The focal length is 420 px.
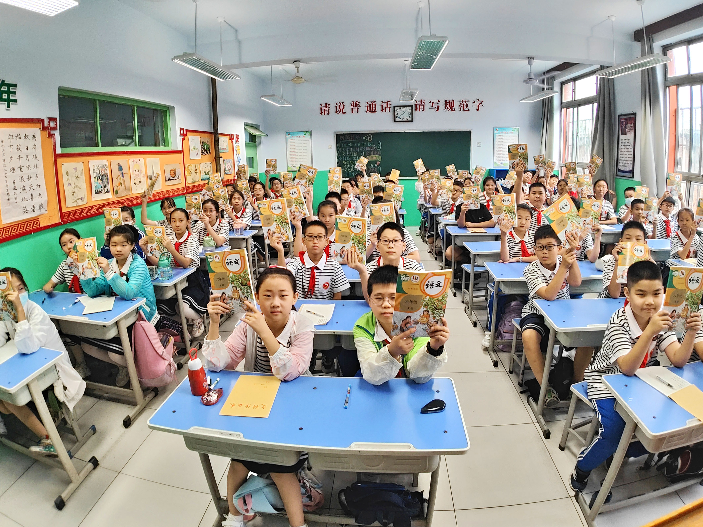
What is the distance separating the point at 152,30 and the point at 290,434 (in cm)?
568

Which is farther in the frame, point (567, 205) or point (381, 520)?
point (567, 205)

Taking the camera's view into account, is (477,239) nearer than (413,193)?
Yes

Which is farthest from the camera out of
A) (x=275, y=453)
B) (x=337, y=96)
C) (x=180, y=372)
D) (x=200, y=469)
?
(x=337, y=96)

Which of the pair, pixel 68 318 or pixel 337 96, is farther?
pixel 337 96

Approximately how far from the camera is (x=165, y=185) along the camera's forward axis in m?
5.60

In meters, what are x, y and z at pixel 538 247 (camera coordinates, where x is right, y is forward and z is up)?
(1.26, 2.77, 0.11)

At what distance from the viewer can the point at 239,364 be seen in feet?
7.61

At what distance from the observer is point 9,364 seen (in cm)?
216

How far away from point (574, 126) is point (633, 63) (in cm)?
468

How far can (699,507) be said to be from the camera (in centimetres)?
75

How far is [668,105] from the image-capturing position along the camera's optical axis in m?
6.16

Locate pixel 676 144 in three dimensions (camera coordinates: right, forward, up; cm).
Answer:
(493, 624, 181)

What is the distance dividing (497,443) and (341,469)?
130 cm

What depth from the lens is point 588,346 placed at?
7.78 feet

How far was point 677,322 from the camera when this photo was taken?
1.84 metres

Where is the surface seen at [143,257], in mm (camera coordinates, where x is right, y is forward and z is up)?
(-1821, 3664, 53)

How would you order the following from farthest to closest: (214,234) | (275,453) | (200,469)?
(214,234) > (200,469) > (275,453)

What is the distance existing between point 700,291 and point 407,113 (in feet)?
27.6

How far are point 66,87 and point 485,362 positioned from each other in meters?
4.47

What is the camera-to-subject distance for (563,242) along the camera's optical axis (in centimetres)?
279

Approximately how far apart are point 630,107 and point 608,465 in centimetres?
664

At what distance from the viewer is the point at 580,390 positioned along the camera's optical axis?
6.64 feet
